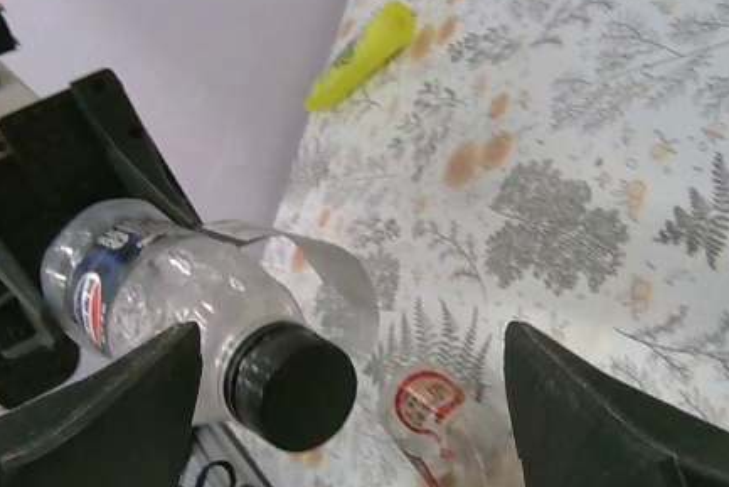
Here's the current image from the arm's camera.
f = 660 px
In the left-right direction, the dark label at column 115, row 250 is displaced from the claw by 7.7 cm to the left.
Measured along the approach axis, the fingertips are short of the dark label at column 115, row 250 by 5.6 cm.
